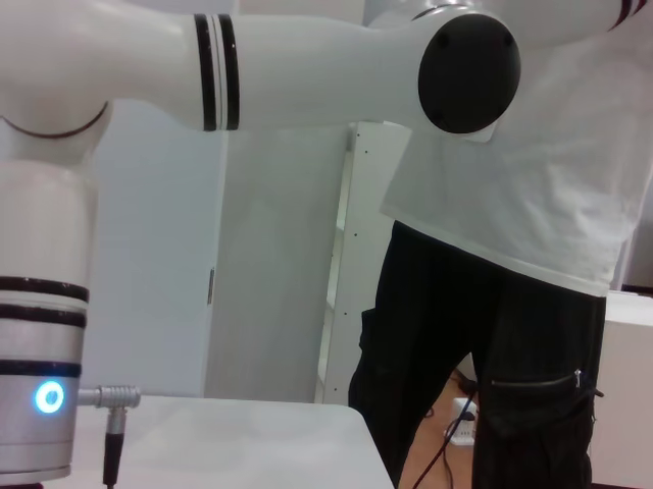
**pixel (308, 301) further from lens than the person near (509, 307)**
yes

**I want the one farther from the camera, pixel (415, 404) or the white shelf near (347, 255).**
the white shelf near (347, 255)

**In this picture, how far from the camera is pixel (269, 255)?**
178.3 cm

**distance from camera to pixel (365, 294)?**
172.0 cm

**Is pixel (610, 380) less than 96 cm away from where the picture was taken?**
no

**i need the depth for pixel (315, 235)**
179.9 cm

